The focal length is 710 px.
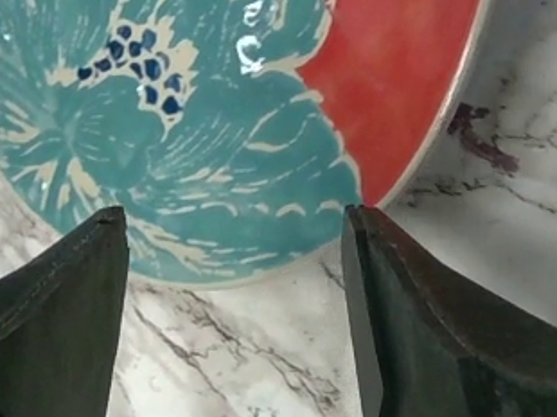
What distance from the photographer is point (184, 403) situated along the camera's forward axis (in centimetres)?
26.2

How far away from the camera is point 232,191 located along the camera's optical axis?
0.201 metres

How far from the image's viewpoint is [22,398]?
0.089m

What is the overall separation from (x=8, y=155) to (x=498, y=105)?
0.559ft

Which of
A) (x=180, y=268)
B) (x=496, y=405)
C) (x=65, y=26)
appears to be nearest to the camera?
(x=496, y=405)

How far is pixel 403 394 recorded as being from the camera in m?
0.099

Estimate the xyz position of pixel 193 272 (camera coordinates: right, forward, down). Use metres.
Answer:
(-0.025, 0.208, 0.018)

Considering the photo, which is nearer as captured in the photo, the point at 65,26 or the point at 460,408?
the point at 460,408

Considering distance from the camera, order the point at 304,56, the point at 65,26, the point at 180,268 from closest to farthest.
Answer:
the point at 304,56 → the point at 180,268 → the point at 65,26

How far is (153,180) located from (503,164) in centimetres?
10.4

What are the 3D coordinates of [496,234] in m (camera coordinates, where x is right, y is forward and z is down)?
(0.055, 0.180, 0.006)

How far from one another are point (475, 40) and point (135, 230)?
0.123 m

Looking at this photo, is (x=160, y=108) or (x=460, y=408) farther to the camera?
(x=160, y=108)

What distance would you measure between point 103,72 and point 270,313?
0.095 meters

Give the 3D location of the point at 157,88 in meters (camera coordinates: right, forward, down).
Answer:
(-0.038, 0.215, -0.037)

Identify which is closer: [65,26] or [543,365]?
[543,365]

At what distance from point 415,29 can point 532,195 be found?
0.051 metres

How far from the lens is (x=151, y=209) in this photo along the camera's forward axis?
0.718 feet

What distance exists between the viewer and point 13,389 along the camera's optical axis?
8.5 cm

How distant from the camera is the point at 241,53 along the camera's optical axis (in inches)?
7.64

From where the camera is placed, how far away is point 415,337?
0.290 ft

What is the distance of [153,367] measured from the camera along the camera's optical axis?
26.7 centimetres

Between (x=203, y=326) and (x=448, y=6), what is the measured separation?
14.3cm
